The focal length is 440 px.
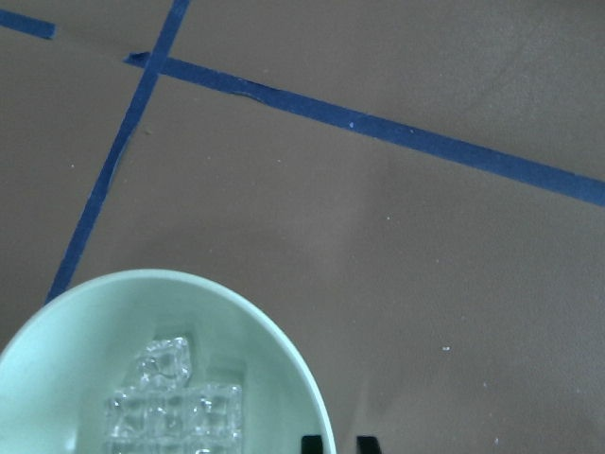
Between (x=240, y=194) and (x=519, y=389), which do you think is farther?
(x=240, y=194)

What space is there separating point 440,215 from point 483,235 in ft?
0.065

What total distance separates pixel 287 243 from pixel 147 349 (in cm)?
7.8

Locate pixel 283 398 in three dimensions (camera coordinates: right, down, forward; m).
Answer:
(-0.009, 0.075, 0.189)

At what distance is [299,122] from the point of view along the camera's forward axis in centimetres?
21.3

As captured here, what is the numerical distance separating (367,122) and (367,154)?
16mm

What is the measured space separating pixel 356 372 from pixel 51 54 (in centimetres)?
24.1

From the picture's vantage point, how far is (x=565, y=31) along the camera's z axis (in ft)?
0.637

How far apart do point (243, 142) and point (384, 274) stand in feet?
0.308

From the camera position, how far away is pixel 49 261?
0.229 meters

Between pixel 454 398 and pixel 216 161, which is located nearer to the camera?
pixel 454 398

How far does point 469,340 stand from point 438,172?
7.3 cm

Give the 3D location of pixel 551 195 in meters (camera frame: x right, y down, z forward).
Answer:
(0.105, -0.013, 0.185)

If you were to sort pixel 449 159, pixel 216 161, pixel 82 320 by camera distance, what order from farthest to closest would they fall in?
1. pixel 216 161
2. pixel 449 159
3. pixel 82 320

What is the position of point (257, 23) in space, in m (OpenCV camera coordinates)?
(-0.024, -0.104, 0.226)

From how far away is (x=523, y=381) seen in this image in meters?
0.177

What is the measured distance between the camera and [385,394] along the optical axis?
0.611 ft

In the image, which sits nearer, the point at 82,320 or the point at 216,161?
the point at 82,320

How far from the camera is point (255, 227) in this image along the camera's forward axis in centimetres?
20.9

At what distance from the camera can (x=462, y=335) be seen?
0.184 m

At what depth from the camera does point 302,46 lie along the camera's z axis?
218 millimetres

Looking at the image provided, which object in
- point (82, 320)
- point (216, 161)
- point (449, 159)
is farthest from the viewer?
point (216, 161)

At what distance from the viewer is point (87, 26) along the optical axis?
248 mm
